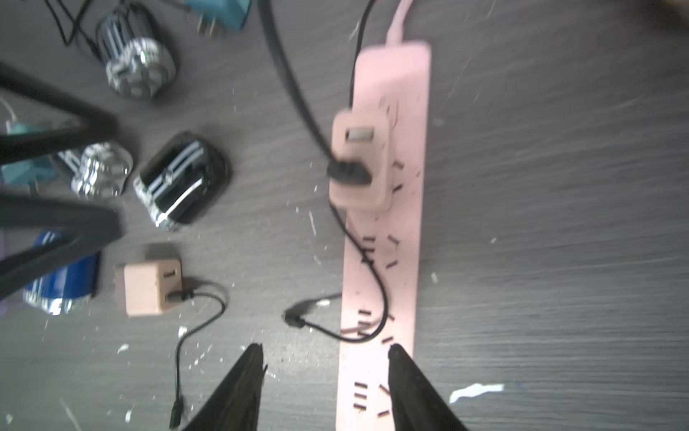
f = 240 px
Tell me the distance between the camera and the surface at x=222, y=95. (Unit: millimeters) Return JSON.
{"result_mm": 209}

Tell me the distance between the camera and the surface at x=618, y=409. (Unit: millimeters) Return JSON.
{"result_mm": 136}

Tell me the distance between the camera and the surface at x=495, y=32. (Unit: millimeters) Return JSON.
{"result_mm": 154}

